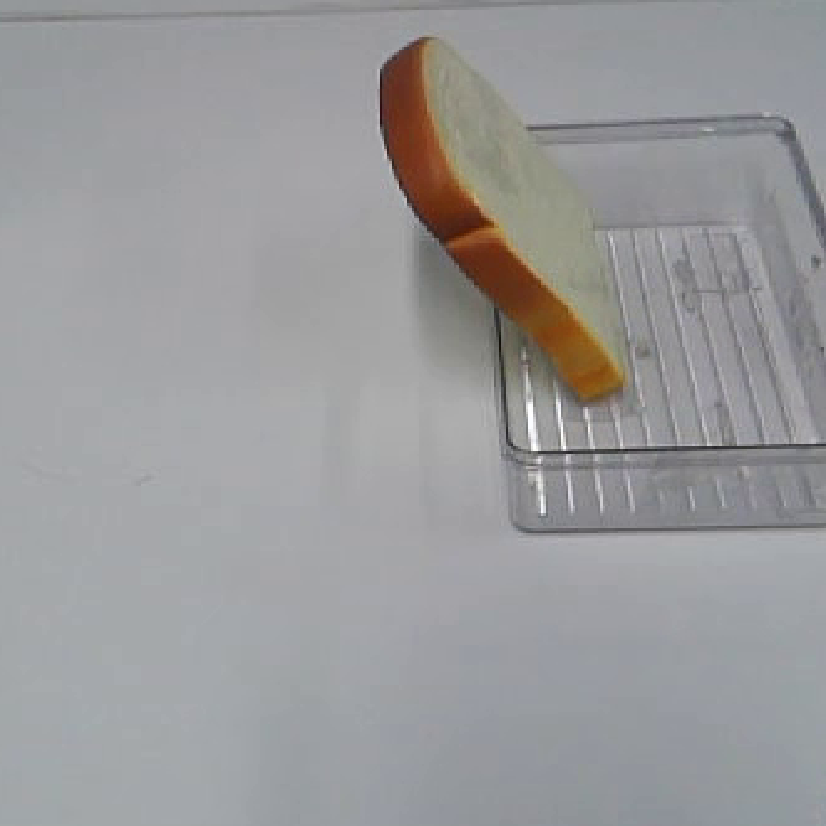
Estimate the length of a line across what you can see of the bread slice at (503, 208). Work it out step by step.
Real size ≈ 15.2 cm
Edges: (384, 66), (624, 353)
Apparent size = √((624 − 384)² + (353 − 66)²) = 374 px
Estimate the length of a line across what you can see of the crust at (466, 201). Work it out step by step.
Real size ≈ 14.6 cm
Edges: (387, 62), (578, 396)
Apparent size = √((578 − 387)² + (396 − 62)²) = 385 px
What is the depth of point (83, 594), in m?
0.45
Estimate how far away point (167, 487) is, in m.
0.48
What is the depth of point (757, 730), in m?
0.40
